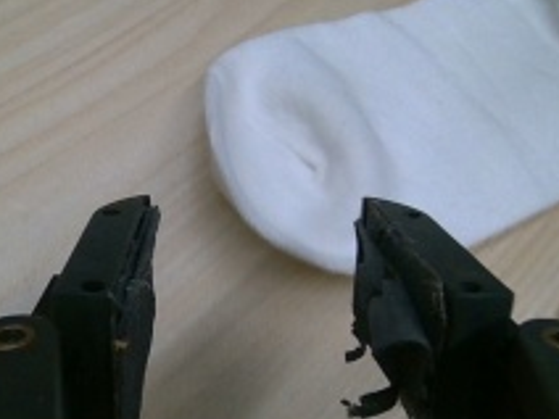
<question>If you measured from the camera, would the surface at <420, 227> or the surface at <46, 46> be closer?</question>
<answer>the surface at <420, 227></answer>
<question>Measure how far the surface at <46, 46> and the surface at <3, 349> are from each other. No need to be exact.</question>
<answer>about 122 millimeters</answer>
<question>Compare the depth of the surface at <283, 75> and the surface at <17, 241>. Which is farther?</question>
<answer>the surface at <283, 75></answer>
